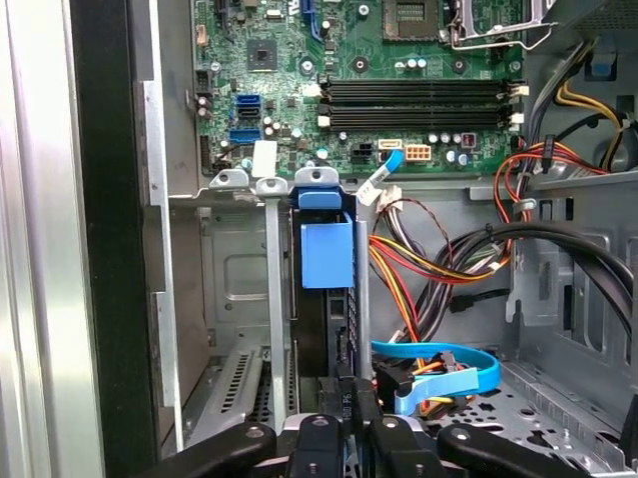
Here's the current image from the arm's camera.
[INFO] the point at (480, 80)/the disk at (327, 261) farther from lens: point at (480, 80)
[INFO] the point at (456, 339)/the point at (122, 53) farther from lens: point at (456, 339)
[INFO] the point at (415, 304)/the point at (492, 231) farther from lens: point at (415, 304)
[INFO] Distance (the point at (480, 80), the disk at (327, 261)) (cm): 22.0
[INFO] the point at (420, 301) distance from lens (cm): 30.3
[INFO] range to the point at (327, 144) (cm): 29.5
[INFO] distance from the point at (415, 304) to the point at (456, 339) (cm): 5.3
